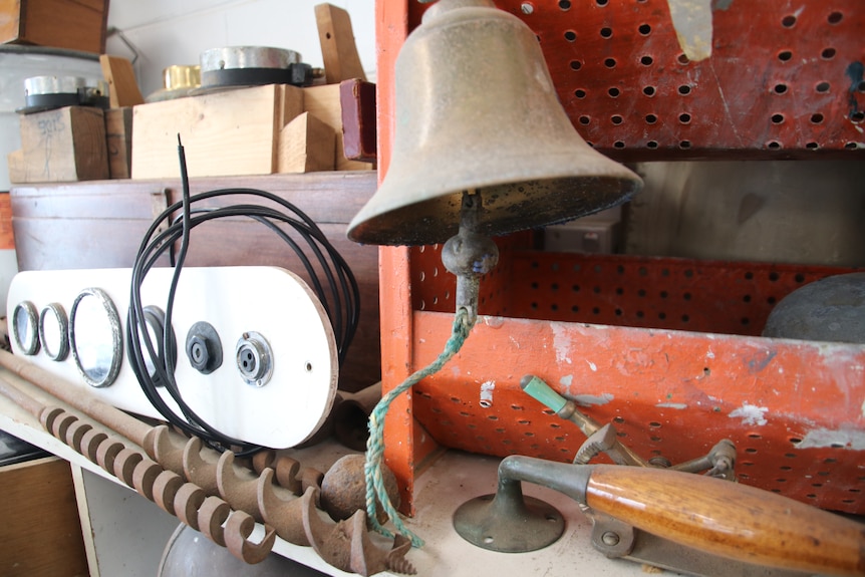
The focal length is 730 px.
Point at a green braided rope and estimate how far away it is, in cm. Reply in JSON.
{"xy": [379, 433], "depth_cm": 59.5}
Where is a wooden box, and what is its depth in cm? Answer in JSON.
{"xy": [61, 147], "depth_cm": 126.3}
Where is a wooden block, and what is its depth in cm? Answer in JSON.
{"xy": [209, 134], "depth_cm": 107.1}
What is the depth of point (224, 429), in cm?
80.1
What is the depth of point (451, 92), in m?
0.520
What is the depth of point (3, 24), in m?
1.484
